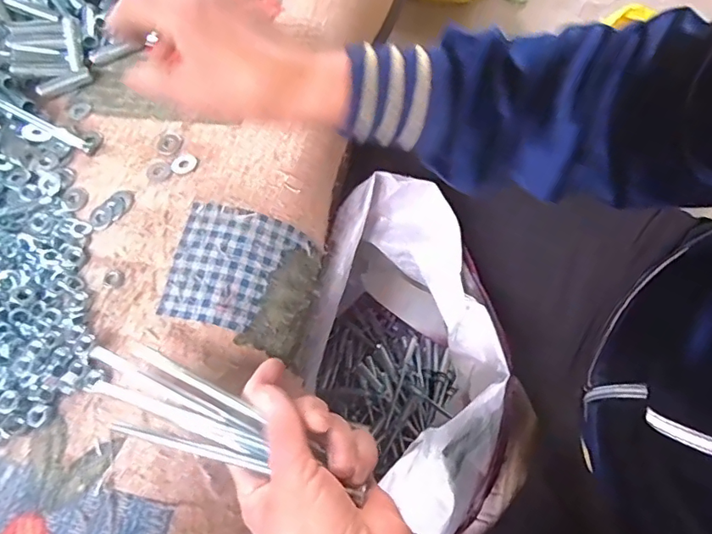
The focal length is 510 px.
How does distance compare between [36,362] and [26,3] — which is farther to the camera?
[26,3]

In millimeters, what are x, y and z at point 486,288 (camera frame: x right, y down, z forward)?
(118, 20, 465)

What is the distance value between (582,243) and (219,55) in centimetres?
31.8

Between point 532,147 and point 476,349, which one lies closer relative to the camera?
point 532,147

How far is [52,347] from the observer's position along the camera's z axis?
326 millimetres

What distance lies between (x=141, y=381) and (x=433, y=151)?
22.2 centimetres

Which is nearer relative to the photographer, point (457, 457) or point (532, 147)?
point (532, 147)

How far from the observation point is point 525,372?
1.513 ft

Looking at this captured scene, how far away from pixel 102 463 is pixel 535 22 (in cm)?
129.8

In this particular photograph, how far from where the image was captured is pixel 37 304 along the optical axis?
0.338 metres

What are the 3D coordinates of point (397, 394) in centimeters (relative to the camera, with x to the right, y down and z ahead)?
(5.7, 17.7, 71.0)

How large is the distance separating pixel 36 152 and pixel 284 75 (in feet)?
0.716

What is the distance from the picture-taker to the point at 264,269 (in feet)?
1.139

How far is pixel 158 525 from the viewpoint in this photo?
0.282m

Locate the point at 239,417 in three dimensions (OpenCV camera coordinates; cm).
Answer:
(-6.5, 8.4, 28.7)

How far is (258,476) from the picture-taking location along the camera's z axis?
0.889 feet

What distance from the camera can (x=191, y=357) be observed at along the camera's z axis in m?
0.317

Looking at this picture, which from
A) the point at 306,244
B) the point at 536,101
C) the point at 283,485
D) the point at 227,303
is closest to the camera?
the point at 283,485

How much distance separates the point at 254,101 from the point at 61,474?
0.814 ft

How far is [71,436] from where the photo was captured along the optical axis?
12.12 inches

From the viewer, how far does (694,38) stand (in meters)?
0.258

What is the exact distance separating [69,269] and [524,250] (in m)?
0.360

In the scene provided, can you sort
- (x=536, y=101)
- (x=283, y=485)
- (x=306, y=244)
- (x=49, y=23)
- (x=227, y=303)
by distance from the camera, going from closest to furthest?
(x=283, y=485), (x=536, y=101), (x=227, y=303), (x=306, y=244), (x=49, y=23)
